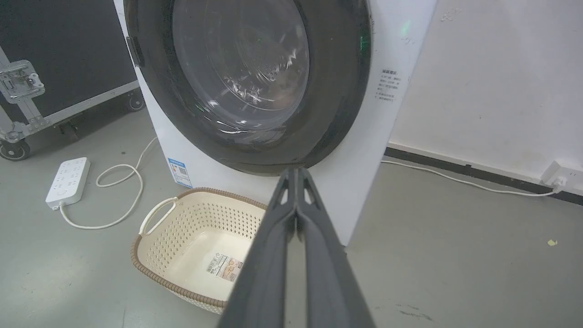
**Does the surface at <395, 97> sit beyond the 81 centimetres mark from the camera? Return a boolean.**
false

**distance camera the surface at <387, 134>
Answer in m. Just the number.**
0.387

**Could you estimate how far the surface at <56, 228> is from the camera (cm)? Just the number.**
65.1

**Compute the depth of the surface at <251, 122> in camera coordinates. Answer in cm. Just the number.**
52.5

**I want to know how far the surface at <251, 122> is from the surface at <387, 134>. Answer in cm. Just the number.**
29.9

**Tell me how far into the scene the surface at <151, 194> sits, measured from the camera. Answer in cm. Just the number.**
77.4

